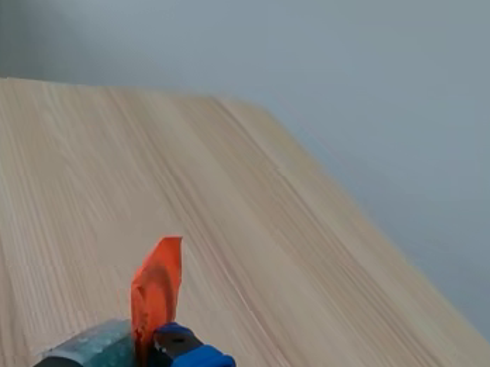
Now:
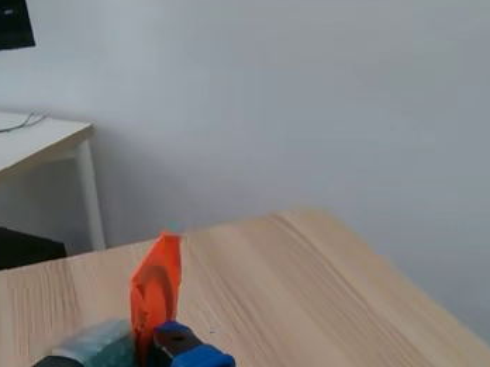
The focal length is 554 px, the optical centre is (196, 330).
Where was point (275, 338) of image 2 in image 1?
[210, 217]
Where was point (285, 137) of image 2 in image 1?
[226, 26]
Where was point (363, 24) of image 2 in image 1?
out of view
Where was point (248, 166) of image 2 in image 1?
[177, 50]
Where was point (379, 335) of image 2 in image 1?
[318, 240]
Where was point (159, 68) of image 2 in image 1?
out of view
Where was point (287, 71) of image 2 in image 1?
out of view
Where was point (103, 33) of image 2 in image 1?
out of view
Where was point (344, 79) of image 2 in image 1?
out of view
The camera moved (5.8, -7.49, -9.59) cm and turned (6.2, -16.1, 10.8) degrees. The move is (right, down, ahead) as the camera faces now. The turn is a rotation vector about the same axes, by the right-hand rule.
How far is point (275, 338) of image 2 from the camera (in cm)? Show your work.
Match in image 1: (210, 217)
Lens distortion: small
Without the rotation = (210, 217) rotated by (-6.2, 16.1, -10.8) degrees = (352, 259)
Disparity in y = 259 − 338 = -79 px
Pixels from centre = 259 − 330 = -71 px
Depth = (focal length × move down − pixels from centre × move ahead) / disparity = (554 × (-7.49) − (-71) × (-9.59)) / (-79) = (-4149.46 − 680.89) / (-79) = -4830.35 / (-79) = 61.1 cm
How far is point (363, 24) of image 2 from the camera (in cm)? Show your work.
Match in image 1: out of view, so can't triangulate
Estimated depth ≈ 85.6 cm
